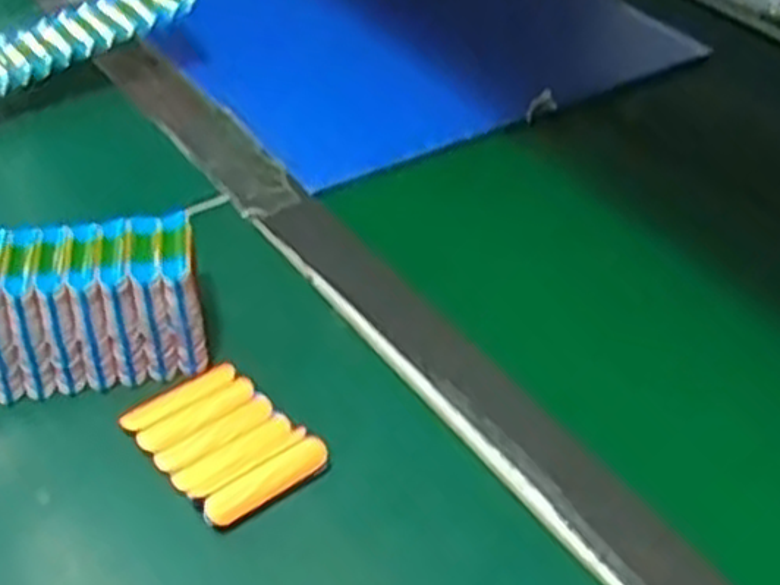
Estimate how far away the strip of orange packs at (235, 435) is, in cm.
49.2
